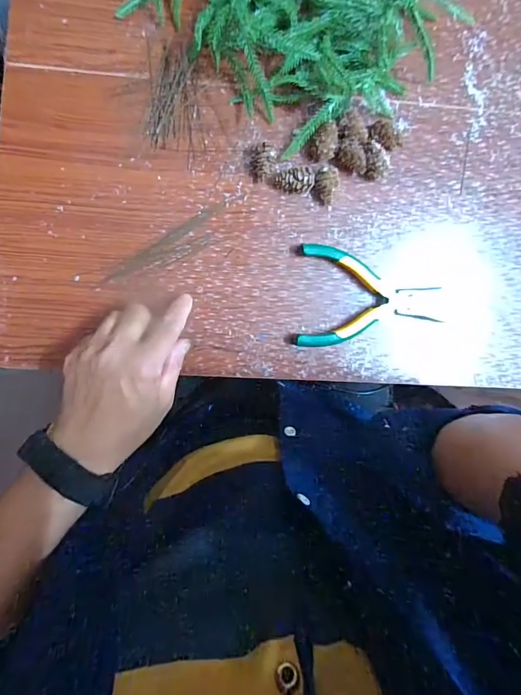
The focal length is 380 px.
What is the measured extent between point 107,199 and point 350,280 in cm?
25.0

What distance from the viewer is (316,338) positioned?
14.47 inches

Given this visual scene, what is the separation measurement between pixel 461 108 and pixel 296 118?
17.4cm

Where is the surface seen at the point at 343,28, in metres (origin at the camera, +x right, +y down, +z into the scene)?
(0.076, -0.289, 0.307)

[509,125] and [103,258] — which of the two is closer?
[103,258]

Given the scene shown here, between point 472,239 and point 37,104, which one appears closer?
point 37,104

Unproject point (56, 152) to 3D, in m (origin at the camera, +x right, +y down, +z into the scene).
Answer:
(-0.194, -0.186, 0.326)

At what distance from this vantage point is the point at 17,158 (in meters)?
0.32

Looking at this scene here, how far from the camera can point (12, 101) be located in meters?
0.31

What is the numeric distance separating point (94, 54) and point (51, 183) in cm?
13.5

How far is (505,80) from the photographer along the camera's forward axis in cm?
37.9

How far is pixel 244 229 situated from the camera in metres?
0.36

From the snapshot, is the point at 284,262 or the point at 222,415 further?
the point at 222,415

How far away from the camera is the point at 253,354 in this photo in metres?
0.38

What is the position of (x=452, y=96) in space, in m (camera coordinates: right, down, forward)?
(0.200, -0.263, 0.373)

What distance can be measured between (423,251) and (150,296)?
27.6cm

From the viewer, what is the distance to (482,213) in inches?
15.84

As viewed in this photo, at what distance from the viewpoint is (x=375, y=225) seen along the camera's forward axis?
0.38m

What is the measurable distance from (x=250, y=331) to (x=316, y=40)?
0.932 feet

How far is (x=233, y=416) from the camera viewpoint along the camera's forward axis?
45.7 centimetres

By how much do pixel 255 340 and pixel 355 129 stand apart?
0.740ft
